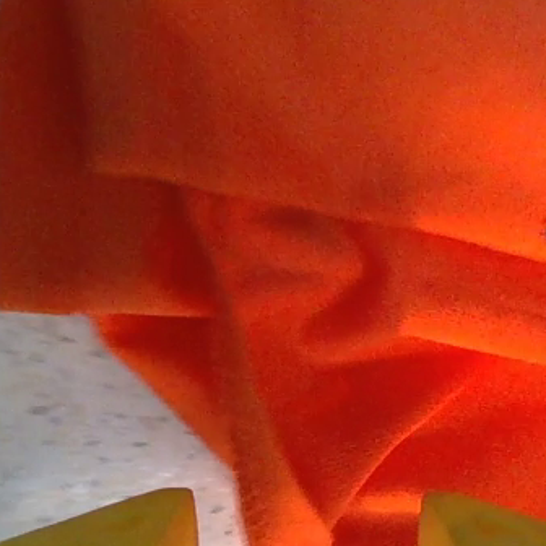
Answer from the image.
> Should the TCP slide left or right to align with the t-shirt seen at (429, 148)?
right
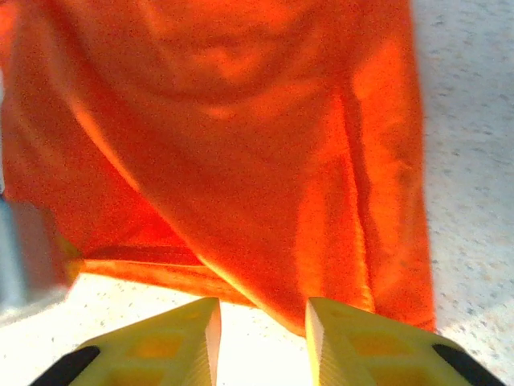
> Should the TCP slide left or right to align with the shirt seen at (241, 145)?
left
